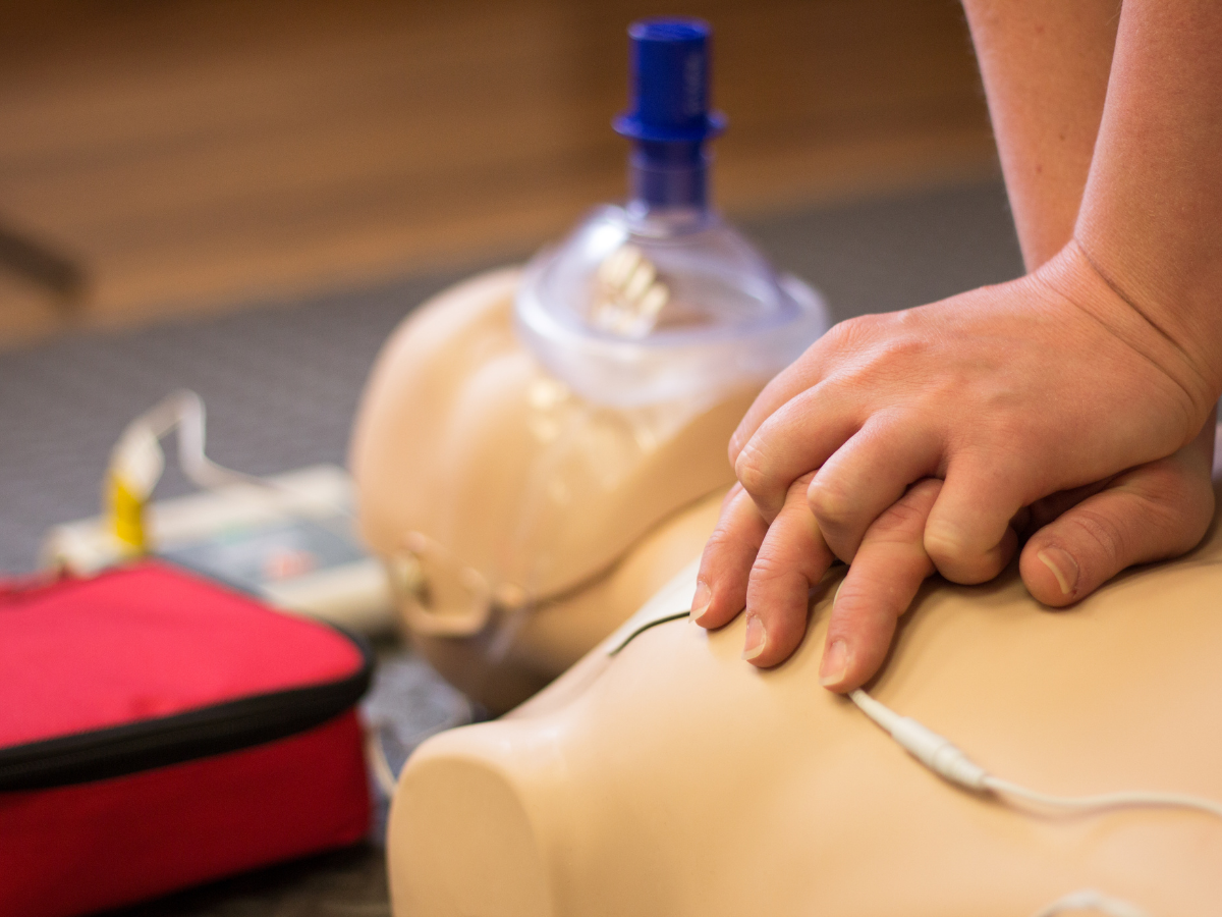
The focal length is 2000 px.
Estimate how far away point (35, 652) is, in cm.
62.8
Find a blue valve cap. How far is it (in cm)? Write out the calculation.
Pixel: (670, 84)
Opposite edges: (670, 17), (670, 142)
Apparent size = 142 - 17 = 125 px
Actual size ≈ 4.2 cm
Distance from the camera = focal length * actual size / apparent size = 2000 * 4.2 / 125 = 67.2 cm
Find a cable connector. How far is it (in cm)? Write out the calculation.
Pixel: (925, 745)
Opposite edges: (850, 693), (988, 788)
Apparent size = sqrt((988 - 850)^2 + (788 - 693)^2) = 168 px
Actual size ≈ 3.7 cm
Distance from the camera = focal length * actual size / apparent size = 2000 * 3.7 / 168 = 44.0 cm
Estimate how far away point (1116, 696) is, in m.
0.453
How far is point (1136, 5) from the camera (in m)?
0.482
